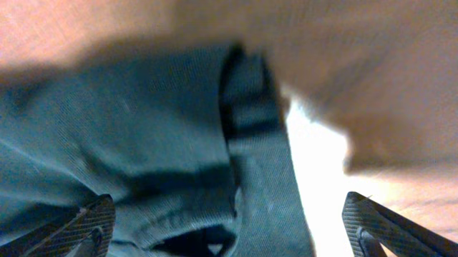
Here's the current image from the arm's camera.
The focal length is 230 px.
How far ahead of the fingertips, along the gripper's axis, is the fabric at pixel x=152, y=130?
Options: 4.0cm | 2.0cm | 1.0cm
2.0cm

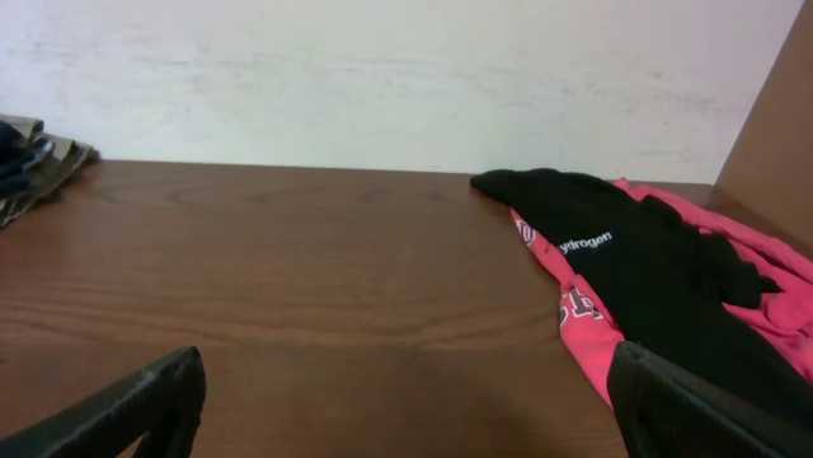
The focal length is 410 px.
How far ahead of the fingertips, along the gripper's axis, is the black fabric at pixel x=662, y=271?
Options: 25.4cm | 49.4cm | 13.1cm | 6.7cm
25.4cm

